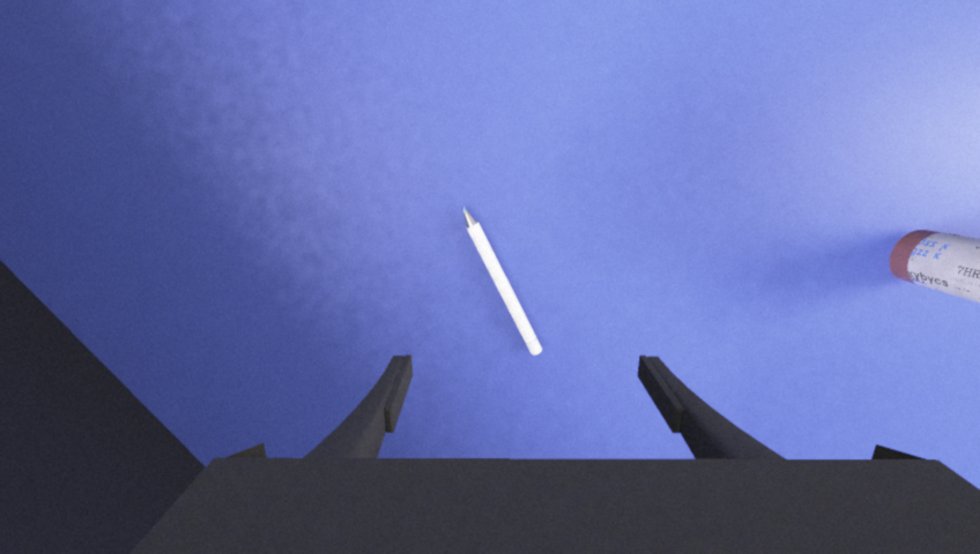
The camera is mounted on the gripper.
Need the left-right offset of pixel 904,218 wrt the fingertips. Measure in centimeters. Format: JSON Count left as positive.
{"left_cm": -30.9}

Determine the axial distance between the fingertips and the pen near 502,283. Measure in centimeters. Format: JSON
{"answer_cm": 18.8}

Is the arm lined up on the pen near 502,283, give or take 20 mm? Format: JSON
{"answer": false}

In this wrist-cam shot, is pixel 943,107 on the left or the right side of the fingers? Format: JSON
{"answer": "right"}

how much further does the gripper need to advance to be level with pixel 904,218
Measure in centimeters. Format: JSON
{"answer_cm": 22.2}

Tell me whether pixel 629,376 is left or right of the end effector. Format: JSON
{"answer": "right"}

